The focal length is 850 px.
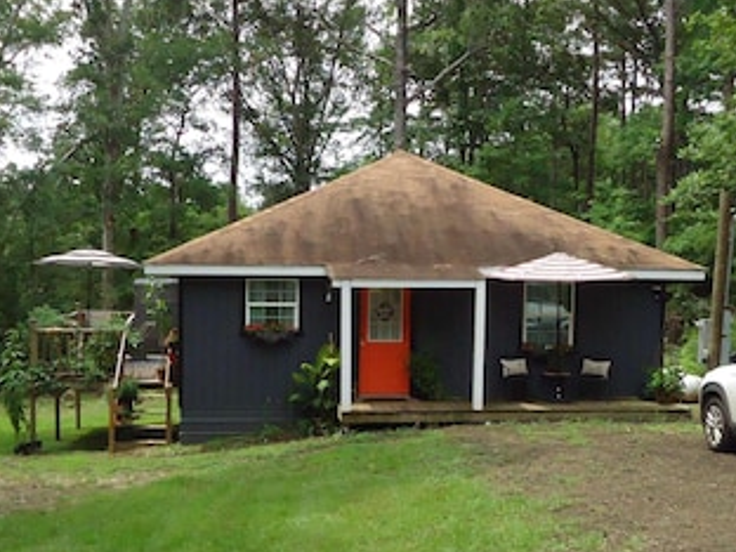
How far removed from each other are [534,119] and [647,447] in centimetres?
2534

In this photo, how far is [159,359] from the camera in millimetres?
18161

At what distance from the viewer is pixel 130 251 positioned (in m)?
34.9

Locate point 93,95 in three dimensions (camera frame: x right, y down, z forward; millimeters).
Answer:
(-9836, -6426, 30759)

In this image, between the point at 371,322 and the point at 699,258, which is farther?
the point at 699,258

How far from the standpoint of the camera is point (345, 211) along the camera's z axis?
15486mm

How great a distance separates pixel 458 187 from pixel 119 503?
950cm

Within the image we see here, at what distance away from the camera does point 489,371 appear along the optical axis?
47.0 feet

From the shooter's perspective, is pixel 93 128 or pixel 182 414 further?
pixel 93 128

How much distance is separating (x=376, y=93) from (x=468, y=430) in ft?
81.5

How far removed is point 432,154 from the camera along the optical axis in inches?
1331

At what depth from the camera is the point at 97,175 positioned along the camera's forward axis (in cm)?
3031

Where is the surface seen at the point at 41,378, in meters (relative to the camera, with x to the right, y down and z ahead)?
(-5.62, 1.77, 14.51)

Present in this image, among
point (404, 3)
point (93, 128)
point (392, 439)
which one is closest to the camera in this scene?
point (392, 439)

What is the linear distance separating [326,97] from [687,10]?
547 inches

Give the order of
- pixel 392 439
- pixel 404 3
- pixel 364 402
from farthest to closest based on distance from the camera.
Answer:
1. pixel 404 3
2. pixel 364 402
3. pixel 392 439

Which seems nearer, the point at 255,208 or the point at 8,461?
the point at 8,461

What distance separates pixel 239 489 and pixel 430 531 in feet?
11.4

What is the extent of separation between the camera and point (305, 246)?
1436cm

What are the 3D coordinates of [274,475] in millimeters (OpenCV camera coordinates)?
(-1119, 2391, 10094)

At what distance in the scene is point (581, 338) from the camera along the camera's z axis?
1458 centimetres

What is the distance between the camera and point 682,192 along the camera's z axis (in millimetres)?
19396

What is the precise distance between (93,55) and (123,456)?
21.9 m
